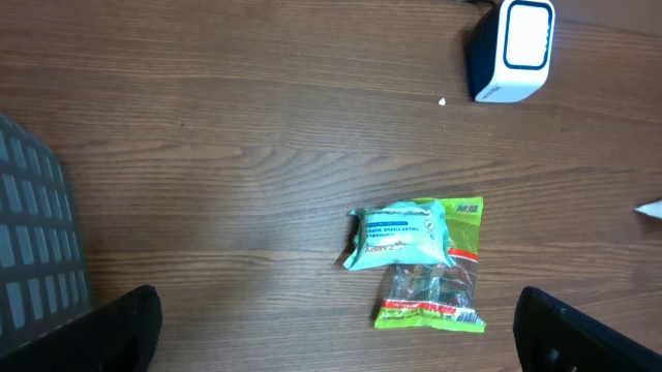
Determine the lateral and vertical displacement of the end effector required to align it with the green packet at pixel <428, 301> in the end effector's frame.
In the gripper's own frame, pointing the fingers straight at the green packet at pixel <428, 301> calls for a shift of 11.6 centimetres right and 23.1 centimetres down.

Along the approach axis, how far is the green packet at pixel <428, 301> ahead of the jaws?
23.4 centimetres or so.

